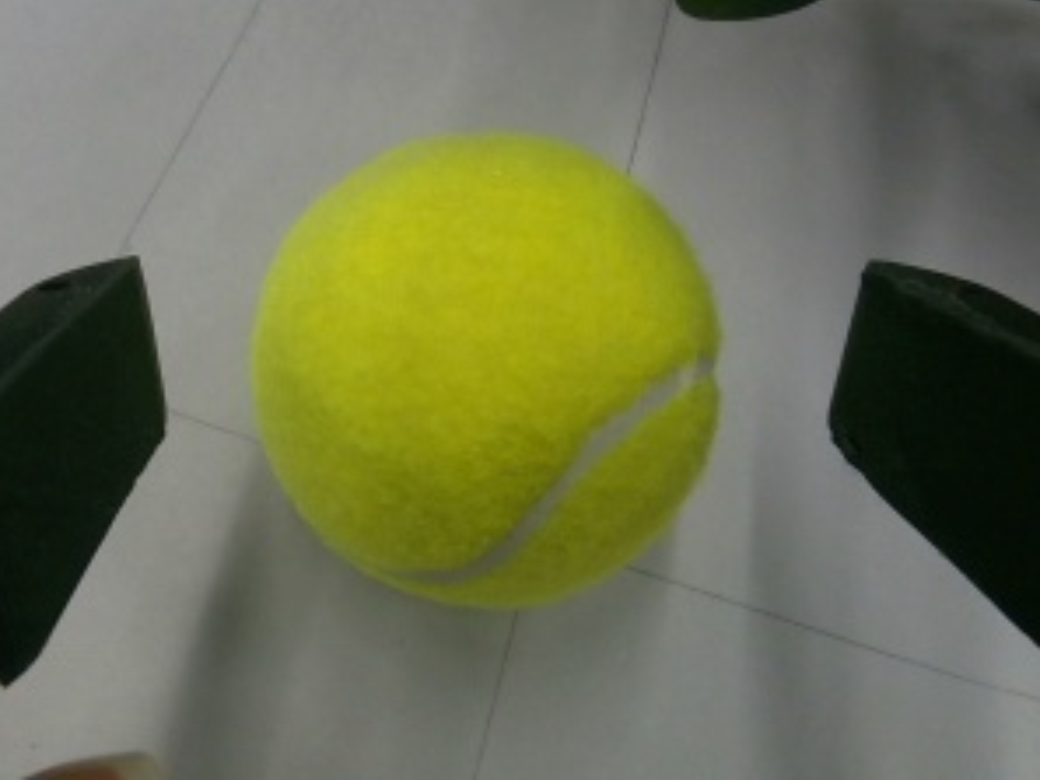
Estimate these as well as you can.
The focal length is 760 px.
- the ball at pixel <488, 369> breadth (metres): 0.057
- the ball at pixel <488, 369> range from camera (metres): 0.081
